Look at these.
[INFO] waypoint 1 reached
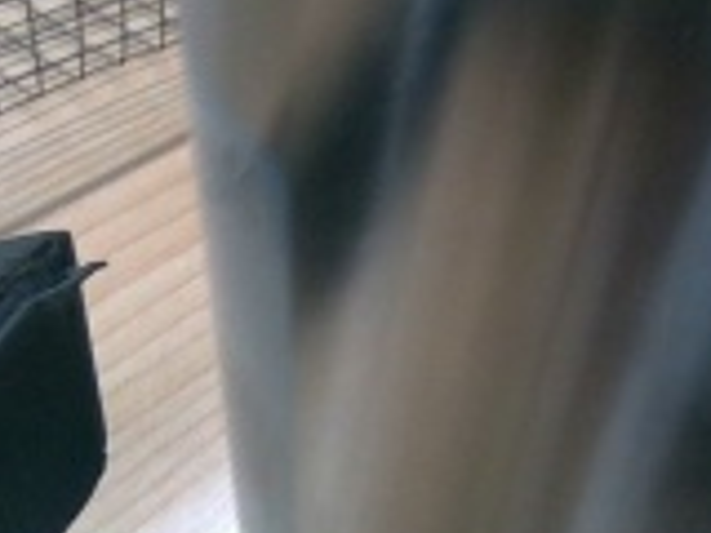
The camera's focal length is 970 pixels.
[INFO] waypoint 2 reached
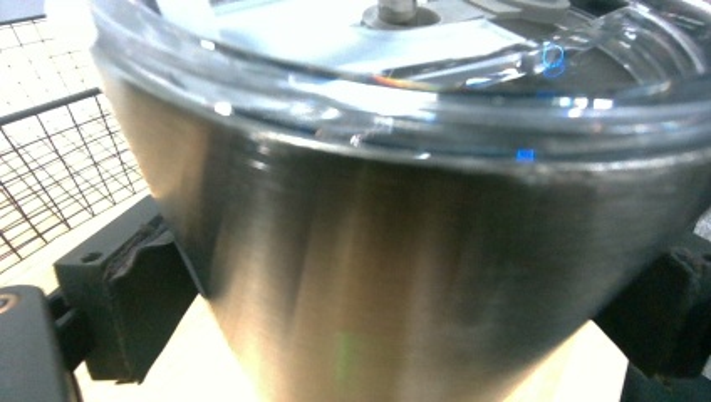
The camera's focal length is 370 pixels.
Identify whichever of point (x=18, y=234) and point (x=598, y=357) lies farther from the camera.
point (x=18, y=234)
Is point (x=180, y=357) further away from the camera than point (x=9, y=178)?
nope
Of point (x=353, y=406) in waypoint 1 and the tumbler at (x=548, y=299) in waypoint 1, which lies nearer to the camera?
the tumbler at (x=548, y=299) in waypoint 1
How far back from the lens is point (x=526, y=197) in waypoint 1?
6.9 cm
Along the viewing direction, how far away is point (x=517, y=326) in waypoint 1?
7.8 cm
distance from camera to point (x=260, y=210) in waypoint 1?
8.9 cm
